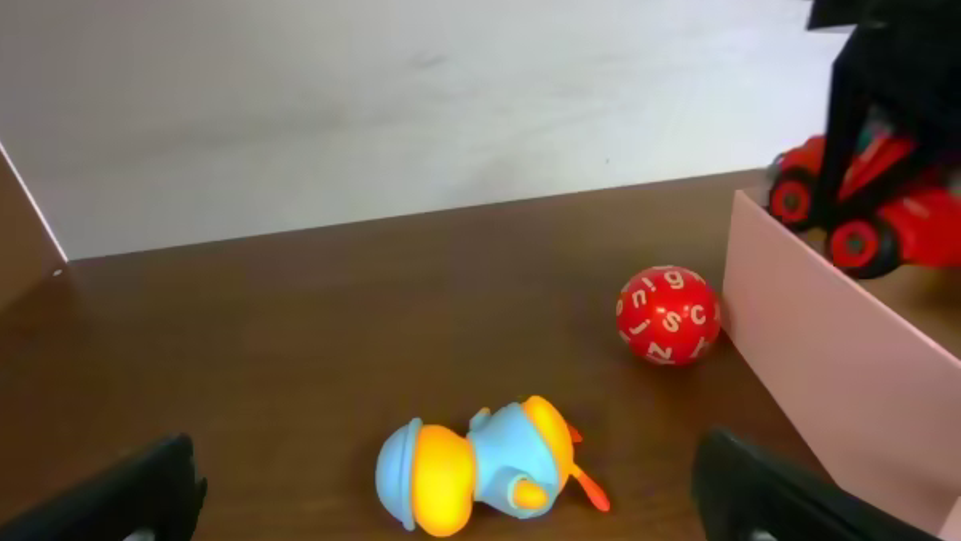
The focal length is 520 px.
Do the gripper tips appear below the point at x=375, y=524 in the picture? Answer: No.
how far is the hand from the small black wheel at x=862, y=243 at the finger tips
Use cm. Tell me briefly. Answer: 25.5 centimetres in a straight line.
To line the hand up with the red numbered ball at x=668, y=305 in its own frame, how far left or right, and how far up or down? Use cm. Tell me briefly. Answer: You'd move 13.3 centimetres right and 8.5 centimetres down.
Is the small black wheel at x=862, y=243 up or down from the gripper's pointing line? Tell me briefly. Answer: Move down.
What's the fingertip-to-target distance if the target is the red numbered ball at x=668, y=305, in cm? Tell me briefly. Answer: I'd put it at 26.0 centimetres.
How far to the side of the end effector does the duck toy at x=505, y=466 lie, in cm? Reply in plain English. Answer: 2.6 centimetres right to line up with the duck toy at x=505, y=466.
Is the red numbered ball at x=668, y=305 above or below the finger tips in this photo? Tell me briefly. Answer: The red numbered ball at x=668, y=305 appears above the finger tips in the photo.
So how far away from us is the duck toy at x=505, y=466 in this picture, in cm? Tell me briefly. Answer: Around 24.9 centimetres.
